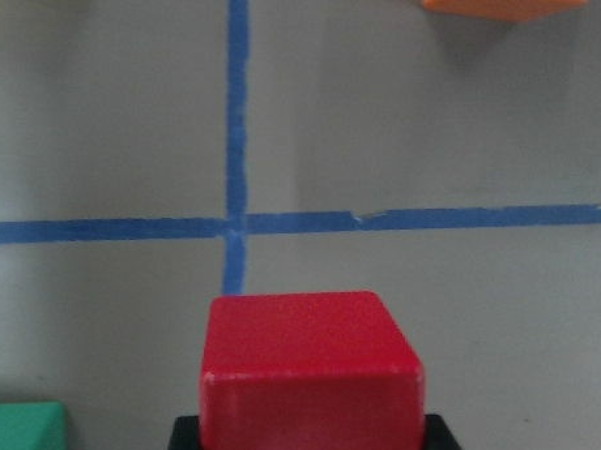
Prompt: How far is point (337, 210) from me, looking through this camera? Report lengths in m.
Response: 0.285 m from the camera.

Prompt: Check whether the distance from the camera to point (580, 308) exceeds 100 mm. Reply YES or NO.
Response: YES

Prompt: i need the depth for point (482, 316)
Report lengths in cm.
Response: About 30.8 cm.

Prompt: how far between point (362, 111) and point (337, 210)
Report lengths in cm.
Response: They're about 4.7 cm apart.

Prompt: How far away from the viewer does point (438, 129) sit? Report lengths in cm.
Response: Somewhere near 28.8 cm.

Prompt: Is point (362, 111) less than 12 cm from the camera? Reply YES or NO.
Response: NO

